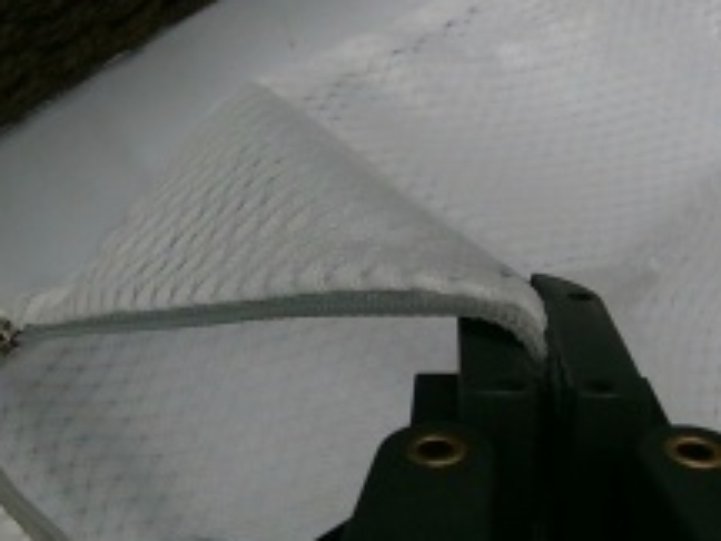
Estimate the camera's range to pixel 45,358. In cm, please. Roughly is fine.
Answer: 21
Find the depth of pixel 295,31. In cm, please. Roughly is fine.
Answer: 28
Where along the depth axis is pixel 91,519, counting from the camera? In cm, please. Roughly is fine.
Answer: 19
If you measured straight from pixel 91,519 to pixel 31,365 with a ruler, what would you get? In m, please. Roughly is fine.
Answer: 0.05
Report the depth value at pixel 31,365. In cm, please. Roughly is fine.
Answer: 21
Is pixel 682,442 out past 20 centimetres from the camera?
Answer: no
